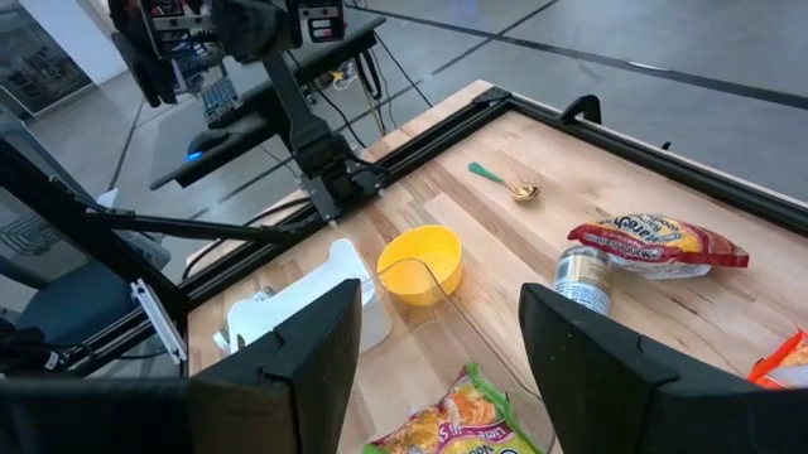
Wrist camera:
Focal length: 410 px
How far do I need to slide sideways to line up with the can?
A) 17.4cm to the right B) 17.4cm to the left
A) 17.4cm to the right
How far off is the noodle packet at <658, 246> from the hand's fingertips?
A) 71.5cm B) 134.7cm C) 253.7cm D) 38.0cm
D) 38.0cm
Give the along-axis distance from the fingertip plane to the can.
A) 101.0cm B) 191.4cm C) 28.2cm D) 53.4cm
C) 28.2cm
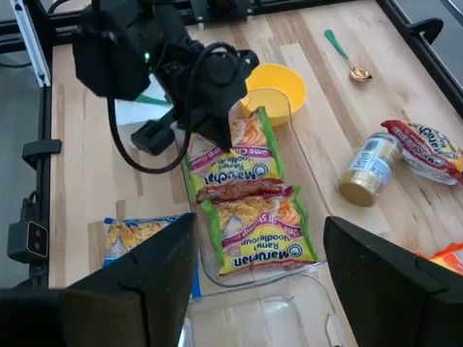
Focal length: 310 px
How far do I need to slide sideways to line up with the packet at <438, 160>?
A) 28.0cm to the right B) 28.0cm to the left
A) 28.0cm to the right
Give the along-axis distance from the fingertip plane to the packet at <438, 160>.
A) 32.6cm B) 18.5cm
A) 32.6cm
